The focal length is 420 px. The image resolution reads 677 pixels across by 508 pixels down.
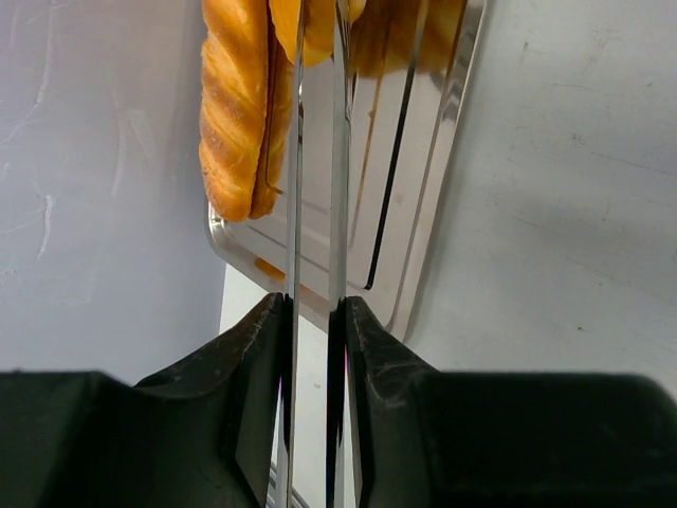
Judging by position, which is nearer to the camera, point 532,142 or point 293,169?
point 532,142

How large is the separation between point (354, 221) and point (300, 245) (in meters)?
0.05

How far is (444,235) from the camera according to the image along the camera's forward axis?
242 mm

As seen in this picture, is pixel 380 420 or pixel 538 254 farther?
pixel 538 254

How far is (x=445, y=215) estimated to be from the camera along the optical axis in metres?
0.24

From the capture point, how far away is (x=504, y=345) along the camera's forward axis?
0.746 ft

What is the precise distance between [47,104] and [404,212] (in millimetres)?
286

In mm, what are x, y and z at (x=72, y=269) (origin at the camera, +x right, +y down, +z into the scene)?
(-243, 11, 387)

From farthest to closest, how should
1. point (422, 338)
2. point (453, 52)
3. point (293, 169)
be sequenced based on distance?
point (293, 169), point (422, 338), point (453, 52)

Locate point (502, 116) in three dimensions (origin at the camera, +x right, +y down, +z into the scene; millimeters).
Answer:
(86, -70, 206)

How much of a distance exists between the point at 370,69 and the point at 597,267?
0.558ft

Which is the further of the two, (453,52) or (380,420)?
(453,52)

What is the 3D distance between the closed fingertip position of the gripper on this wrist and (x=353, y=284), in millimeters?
153

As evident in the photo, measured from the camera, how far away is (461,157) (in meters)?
0.23

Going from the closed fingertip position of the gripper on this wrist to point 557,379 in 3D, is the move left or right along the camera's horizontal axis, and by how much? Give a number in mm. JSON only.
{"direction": "right", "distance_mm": 24}

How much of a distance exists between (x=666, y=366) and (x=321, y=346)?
0.23m

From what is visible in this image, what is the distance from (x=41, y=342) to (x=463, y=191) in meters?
0.41

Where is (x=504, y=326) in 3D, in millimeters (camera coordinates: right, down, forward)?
(94, 37, 225)

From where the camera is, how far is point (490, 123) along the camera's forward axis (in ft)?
0.69

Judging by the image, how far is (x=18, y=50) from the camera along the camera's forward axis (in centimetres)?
29.3

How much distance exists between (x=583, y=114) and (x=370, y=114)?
0.12 metres

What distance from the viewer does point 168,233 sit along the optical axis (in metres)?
0.44

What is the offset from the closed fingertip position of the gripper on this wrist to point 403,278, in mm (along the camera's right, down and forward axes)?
(52, -3, 116)

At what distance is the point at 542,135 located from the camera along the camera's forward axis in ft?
0.64

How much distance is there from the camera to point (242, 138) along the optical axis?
1.089 ft

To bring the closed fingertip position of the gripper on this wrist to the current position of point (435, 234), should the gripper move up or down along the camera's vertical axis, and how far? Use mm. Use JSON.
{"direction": "up", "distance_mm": 31}

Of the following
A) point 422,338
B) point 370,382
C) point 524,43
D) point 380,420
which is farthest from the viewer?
point 422,338
